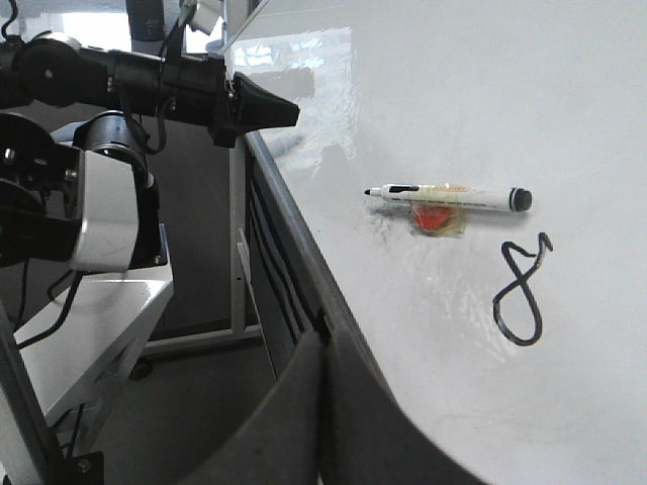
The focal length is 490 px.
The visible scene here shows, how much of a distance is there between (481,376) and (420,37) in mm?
354

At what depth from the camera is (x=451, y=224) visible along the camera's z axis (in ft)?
1.188

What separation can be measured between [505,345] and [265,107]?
336 millimetres

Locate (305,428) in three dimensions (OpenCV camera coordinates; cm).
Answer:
(-0.3, 2.9, 7.4)

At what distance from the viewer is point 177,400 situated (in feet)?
4.530

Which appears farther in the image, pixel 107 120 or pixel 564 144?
pixel 107 120

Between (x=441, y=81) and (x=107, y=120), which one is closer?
(x=441, y=81)

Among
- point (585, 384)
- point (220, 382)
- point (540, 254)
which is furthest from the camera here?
point (220, 382)

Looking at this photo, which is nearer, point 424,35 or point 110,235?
point 110,235

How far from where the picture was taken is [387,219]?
409 millimetres

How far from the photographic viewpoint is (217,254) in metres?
1.330

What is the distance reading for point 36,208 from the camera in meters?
0.336

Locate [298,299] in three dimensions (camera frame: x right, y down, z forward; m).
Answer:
(-0.030, 0.070, 0.507)

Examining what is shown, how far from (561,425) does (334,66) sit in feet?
1.574

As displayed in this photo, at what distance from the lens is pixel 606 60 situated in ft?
1.096

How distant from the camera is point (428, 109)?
443 mm

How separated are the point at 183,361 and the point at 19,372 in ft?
4.041

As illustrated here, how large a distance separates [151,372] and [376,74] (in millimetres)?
1223

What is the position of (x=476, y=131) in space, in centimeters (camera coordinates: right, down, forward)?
(11.7, -7.8, 38.9)

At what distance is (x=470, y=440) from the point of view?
0.280m

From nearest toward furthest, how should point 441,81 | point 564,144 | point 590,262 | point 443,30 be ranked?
1. point 590,262
2. point 564,144
3. point 441,81
4. point 443,30

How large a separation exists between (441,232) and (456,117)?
10.9cm

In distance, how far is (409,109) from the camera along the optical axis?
0.460 metres
